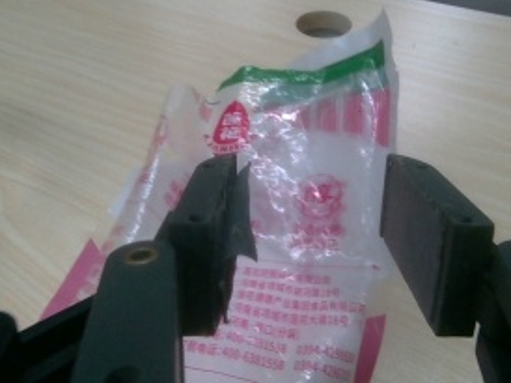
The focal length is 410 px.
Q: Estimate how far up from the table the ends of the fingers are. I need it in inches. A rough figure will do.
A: Approx. 4 inches.
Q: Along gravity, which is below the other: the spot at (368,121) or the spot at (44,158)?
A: The spot at (44,158).
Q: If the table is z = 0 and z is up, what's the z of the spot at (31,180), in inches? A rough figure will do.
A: Approx. 0 inches.
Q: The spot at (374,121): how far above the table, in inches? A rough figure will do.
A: Approx. 3 inches.
